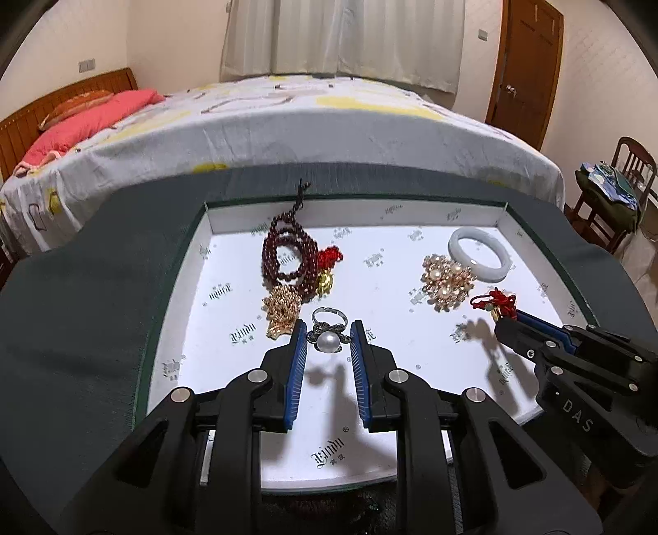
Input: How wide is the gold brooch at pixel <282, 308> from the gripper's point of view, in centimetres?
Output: 2.3 centimetres.
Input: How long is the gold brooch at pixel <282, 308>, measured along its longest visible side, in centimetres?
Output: 3.3 centimetres.
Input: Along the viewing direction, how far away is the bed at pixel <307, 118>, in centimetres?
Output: 37.0 centimetres.
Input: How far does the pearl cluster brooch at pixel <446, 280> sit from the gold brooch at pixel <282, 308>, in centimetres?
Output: 12.5 centimetres.
